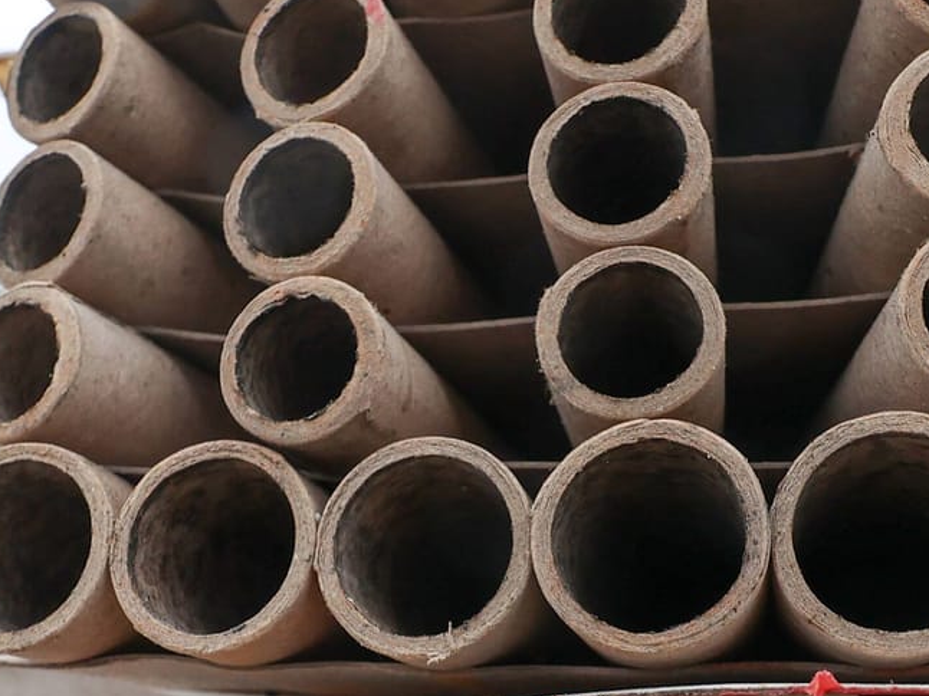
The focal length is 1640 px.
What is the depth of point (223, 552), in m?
0.262
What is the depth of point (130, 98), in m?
0.294
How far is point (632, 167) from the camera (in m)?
0.267
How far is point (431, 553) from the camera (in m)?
0.260
